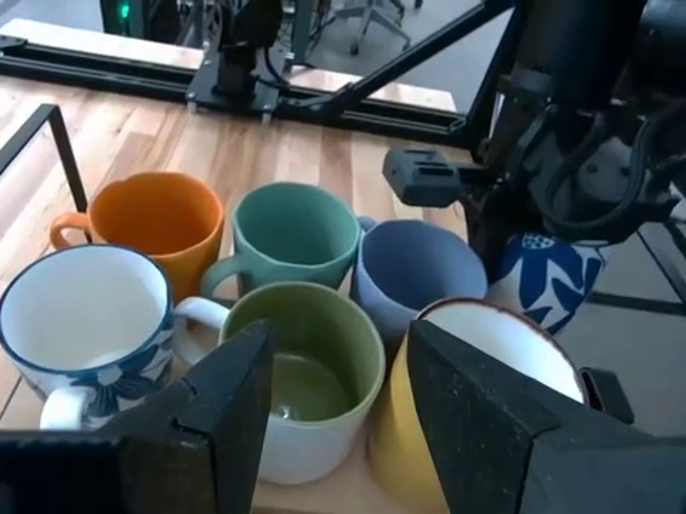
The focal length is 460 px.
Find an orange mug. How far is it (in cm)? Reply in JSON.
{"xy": [153, 214], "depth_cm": 34.8}
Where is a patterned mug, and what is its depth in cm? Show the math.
Pixel: (550, 269)
Edges: (505, 250), (587, 294)
Size in pixels = √((587 - 505)² + (294 - 250)²) = 93 px
Physical size ≈ 6.5 cm
Depth = focal length × physical size / size in pixels = 460 × 6.5 / 93 = 32.2 cm
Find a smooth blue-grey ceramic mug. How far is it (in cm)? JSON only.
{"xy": [418, 263], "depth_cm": 35.8}
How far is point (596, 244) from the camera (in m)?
0.304
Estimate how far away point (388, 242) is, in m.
0.343
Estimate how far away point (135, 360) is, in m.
0.227
